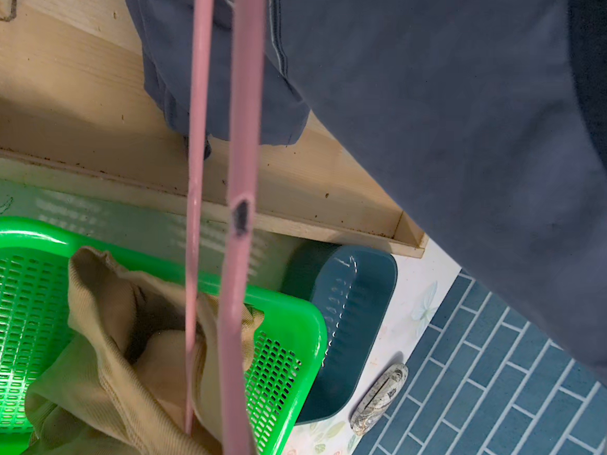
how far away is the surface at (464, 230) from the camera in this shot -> Estimated at 16.6 cm.
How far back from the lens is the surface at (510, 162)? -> 14.6 cm or so.
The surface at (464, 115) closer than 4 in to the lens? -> No
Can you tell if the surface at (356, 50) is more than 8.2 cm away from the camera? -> Yes
